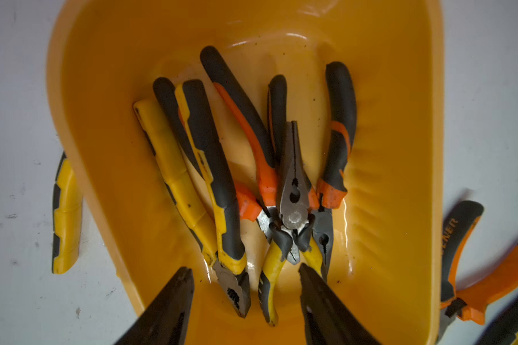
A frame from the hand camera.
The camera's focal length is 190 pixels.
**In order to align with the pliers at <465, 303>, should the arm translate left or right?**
right

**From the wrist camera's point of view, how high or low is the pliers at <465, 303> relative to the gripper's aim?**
10.4 cm down

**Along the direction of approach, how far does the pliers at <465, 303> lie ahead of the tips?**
4.8 cm

